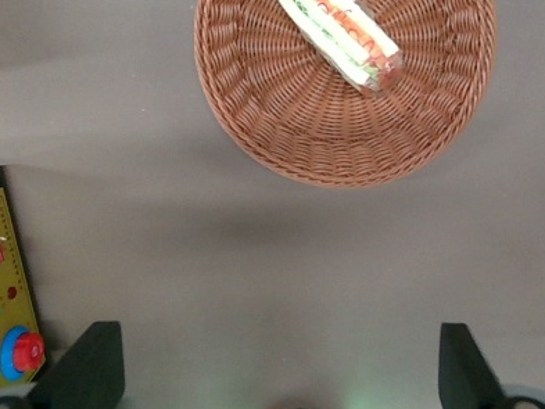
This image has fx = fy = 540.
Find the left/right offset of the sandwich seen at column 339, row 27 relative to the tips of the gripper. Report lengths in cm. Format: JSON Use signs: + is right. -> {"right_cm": 2.6}
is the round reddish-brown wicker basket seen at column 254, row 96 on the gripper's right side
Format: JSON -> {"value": false}
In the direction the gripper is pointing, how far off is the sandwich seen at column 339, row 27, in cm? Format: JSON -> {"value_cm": 33.6}
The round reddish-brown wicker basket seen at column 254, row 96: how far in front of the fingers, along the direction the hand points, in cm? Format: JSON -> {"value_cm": 42.5}
